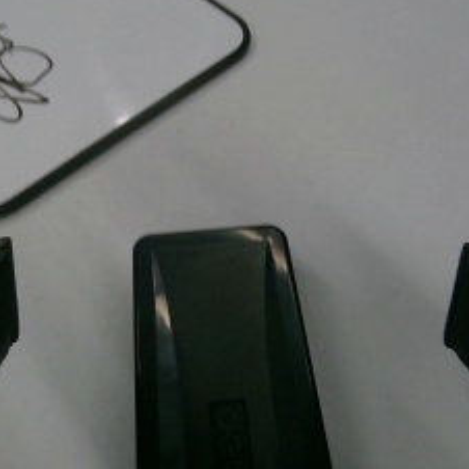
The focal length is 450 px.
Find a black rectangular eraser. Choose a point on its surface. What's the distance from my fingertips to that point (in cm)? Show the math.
Where the fingertips would meet: at (219, 246), depth ≈ 11.2 cm
Black rectangular eraser: at (223, 353), depth ≈ 12.3 cm
Forward = object depth − fingertip depth = 12.3 − 11.2 = 1.1 cm
Right of the fingertips ≈ 0.2 cm
Down from the fingertips ≈ 3.0 cm
Distance = √(forward² + right² + down²) = √(1.1² + 0.2² + 3.0²) = 3.2 cm
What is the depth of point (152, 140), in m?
0.193
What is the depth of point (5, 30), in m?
0.224
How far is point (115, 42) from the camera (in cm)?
21.8
